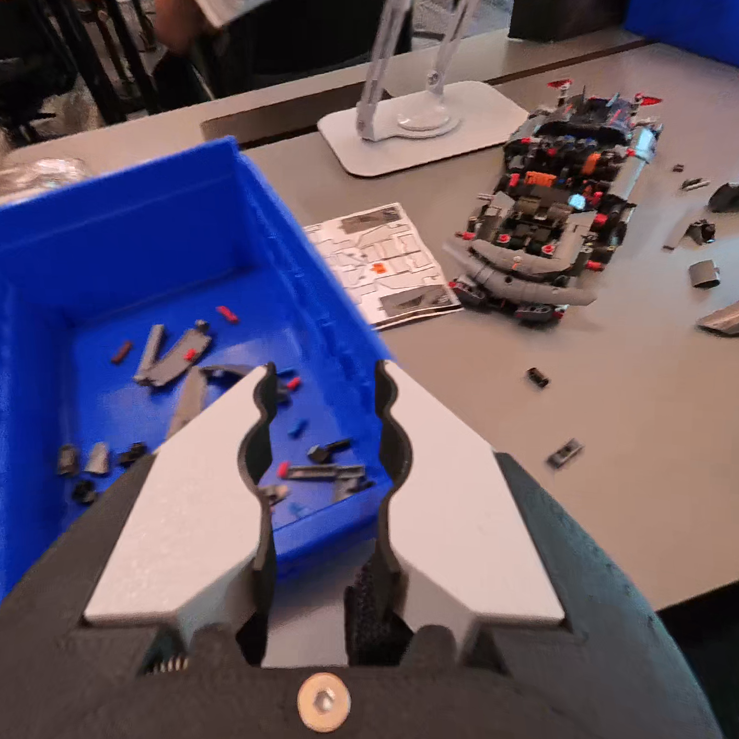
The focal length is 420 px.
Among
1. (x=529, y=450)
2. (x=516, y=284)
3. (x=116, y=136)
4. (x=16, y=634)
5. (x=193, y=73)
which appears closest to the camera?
(x=16, y=634)

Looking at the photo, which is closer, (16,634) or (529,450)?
(16,634)

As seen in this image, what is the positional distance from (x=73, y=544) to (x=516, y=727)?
0.07m

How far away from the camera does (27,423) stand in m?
0.25

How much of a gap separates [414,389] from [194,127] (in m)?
0.63

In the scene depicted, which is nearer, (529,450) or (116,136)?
(529,450)

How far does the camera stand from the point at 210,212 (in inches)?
13.62

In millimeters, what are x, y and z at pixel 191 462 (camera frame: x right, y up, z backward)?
(-39, -21, -85)

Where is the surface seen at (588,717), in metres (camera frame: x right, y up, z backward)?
(0.026, -0.043, -0.050)

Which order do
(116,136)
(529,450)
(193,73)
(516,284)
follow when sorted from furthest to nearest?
(193,73) → (116,136) → (516,284) → (529,450)

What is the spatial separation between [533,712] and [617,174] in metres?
0.41

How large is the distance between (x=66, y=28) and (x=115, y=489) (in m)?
2.06

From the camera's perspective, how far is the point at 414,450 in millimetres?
94

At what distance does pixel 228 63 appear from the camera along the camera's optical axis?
3.568 feet

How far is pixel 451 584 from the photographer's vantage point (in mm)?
65

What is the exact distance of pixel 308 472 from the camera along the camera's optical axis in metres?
0.25

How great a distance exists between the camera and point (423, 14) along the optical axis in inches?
129.82

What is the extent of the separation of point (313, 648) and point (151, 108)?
2260mm

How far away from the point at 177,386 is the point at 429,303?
0.677 ft

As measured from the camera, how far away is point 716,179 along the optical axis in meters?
0.44

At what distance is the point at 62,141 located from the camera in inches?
23.19

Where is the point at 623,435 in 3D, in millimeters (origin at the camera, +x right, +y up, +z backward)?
(153, -44, -273)

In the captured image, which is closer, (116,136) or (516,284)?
(516,284)
